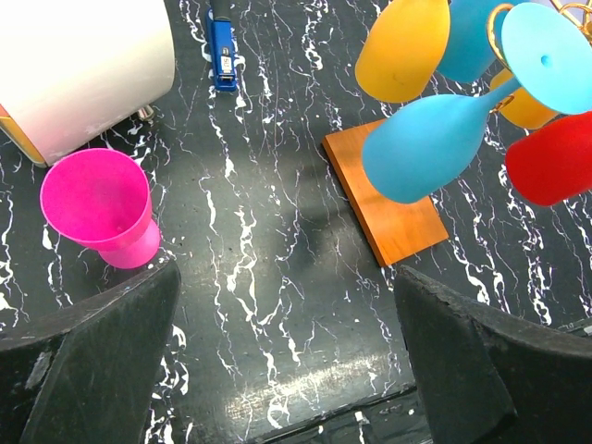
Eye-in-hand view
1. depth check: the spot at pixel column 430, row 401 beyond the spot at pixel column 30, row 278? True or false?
false
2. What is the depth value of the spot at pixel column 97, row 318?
3.5 inches
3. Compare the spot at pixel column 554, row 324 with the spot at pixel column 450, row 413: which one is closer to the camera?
the spot at pixel column 450, row 413
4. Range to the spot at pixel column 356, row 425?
18.0 inches
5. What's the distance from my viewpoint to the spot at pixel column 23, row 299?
15.9 inches
